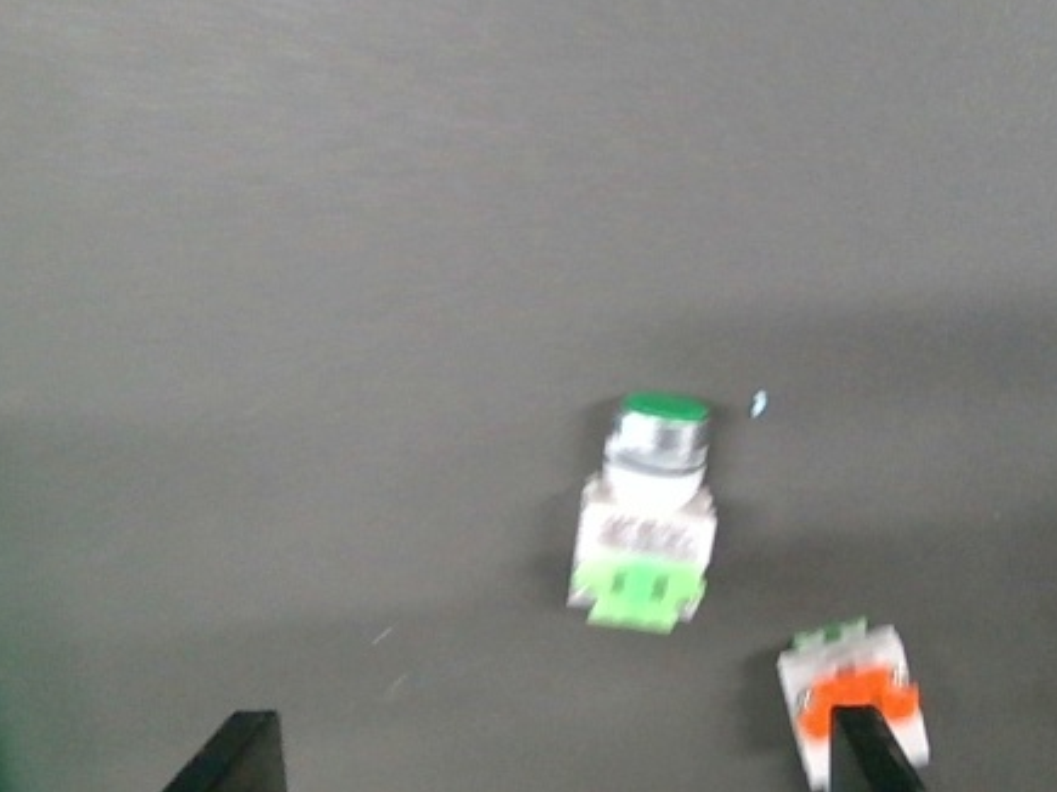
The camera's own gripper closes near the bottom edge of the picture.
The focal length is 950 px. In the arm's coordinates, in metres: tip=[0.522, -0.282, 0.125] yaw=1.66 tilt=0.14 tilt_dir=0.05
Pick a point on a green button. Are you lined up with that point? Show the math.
Green button: pixel (640, 516)
Where the gripper would land: (586, 542)
Error right in the image ≈ 0.016 m
Error up in the image ≈ 0.008 m
Image right, in the arm's axes = (cos(yaw), sin(yaw)) = (cos(1.66), sin(1.66)) = (-0.089, 0.996)
Image up, in the arm's axes = (-sin(yaw), cos(yaw)) = (-0.996, -0.089)
Move = error right × image right + error up × image up = 0.016 × (-0.089, 0.996) + 0.008 × (-0.996, -0.089) = (-0.009, 0.015) m
Target = tip + move = (0.522, -0.282) + (-0.009, 0.015) = (0.513, -0.267) m
Length of the move = √((-0.009)² + 0.015²) = 0.017 m
Lined up (within 0.02 m)? 0.017 < 0.02, so yes
